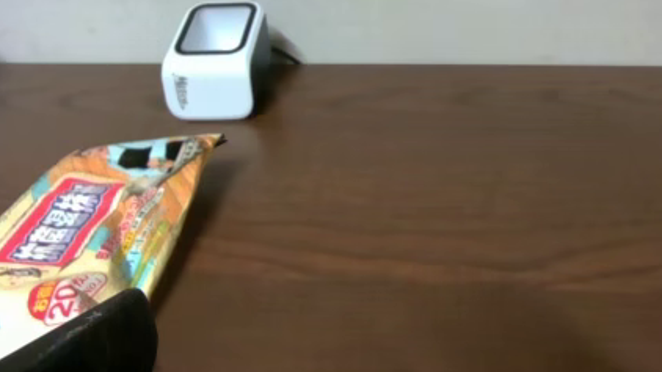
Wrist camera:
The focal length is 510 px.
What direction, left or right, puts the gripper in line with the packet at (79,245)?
left
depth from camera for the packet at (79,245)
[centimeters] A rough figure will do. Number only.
30
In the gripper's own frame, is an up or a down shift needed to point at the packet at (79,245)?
down
